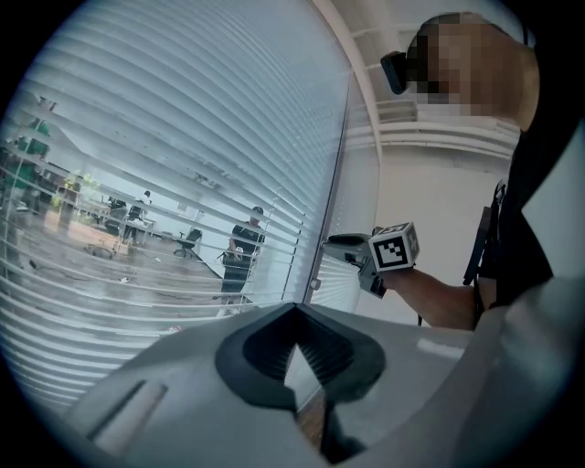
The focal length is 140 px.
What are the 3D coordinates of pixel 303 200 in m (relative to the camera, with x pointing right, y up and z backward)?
(0.024, 0.081, -0.325)

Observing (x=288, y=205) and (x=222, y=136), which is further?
(x=288, y=205)

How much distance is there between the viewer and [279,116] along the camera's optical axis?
22.4 centimetres

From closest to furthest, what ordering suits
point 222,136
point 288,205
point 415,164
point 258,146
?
point 222,136
point 258,146
point 288,205
point 415,164

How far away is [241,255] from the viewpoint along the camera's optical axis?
0.213m

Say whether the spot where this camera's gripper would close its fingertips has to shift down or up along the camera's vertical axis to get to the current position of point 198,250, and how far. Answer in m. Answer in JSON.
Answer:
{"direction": "up", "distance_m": 0.031}

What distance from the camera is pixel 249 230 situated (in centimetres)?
22.0

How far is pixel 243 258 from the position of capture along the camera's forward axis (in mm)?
216

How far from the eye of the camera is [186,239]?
14.6 cm

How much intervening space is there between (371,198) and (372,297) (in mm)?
874

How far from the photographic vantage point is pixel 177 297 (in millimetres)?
145

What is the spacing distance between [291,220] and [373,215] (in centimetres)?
109.7

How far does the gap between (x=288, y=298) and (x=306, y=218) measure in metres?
0.207

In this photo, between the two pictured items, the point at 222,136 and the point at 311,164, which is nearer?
the point at 222,136

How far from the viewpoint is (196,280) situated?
0.160 meters

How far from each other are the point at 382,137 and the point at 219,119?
194.8 centimetres

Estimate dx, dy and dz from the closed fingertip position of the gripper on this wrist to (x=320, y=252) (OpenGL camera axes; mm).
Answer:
(65, 2, -264)

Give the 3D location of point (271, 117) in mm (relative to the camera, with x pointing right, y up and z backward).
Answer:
(-43, 218, -211)

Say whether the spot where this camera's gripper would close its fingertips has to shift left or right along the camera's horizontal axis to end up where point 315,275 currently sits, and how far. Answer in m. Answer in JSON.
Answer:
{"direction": "right", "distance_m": 0.052}

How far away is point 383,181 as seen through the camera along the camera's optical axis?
1.376m

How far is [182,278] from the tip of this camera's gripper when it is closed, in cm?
15.8

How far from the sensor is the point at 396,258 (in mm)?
201

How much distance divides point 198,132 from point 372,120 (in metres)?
1.456

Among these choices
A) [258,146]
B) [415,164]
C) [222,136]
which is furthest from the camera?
[415,164]

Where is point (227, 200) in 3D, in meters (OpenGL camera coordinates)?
(-0.094, 0.047, -0.181)

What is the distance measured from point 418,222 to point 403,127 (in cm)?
112.2
